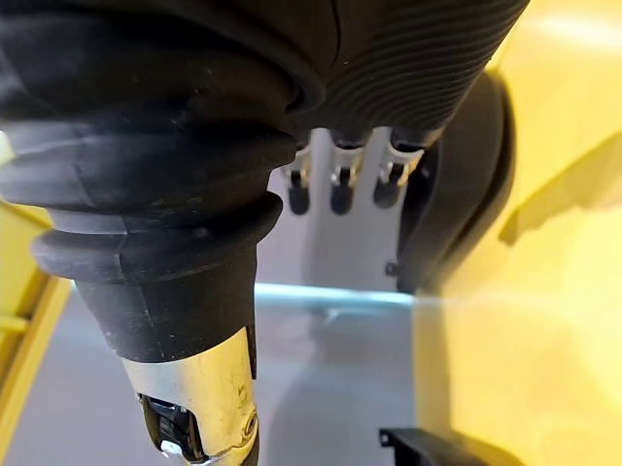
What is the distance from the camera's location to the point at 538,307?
17.6 centimetres

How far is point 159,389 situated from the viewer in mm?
77

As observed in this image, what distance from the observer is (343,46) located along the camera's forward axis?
5.8cm

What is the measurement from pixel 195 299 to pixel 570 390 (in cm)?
19.3

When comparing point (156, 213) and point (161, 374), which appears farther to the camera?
point (161, 374)

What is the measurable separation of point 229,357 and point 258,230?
0.128 feet

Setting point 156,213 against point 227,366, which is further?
point 227,366

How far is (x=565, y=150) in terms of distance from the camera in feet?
0.533

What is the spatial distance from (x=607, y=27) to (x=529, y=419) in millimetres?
215

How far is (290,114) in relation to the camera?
71 mm

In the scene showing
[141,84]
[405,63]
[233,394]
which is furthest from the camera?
[233,394]

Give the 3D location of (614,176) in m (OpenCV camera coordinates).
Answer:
(0.144, -0.032, 0.132)

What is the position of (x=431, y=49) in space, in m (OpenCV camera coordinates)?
(0.026, -0.040, 0.060)

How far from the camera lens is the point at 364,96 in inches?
3.01

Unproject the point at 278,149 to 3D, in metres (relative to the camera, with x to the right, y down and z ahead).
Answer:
(-0.005, -0.020, 0.061)

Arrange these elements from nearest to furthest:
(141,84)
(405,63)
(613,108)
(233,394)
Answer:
(141,84) < (405,63) < (233,394) < (613,108)

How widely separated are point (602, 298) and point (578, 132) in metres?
0.087

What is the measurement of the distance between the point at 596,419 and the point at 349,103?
18.1 centimetres

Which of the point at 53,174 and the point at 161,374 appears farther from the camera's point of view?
the point at 161,374

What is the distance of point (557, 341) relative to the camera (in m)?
0.160

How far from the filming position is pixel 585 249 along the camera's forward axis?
0.147m

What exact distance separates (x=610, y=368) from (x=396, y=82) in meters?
0.163

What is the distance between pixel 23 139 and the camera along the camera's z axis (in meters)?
0.042
